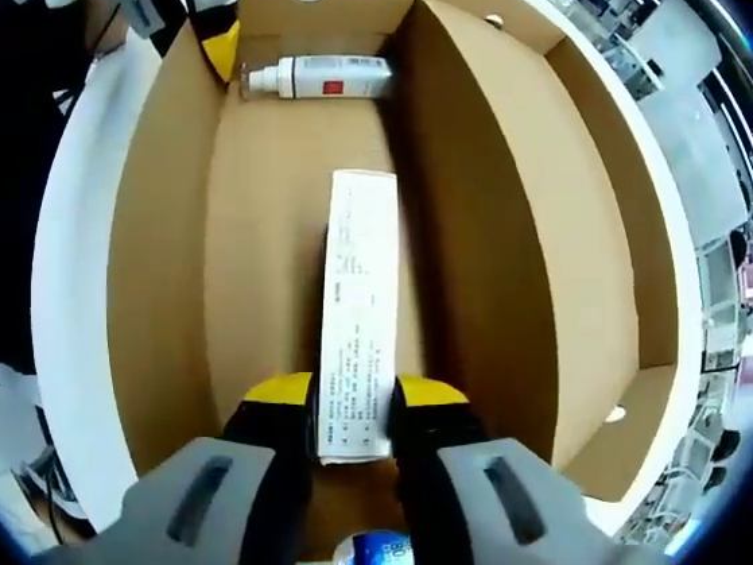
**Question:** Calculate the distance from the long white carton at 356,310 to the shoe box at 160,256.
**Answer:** 3.7 inches.

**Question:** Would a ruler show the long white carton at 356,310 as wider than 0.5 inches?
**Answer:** Yes.

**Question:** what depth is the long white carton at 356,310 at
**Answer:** 4.1 inches.

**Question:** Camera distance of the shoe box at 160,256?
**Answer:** 4.5 inches.

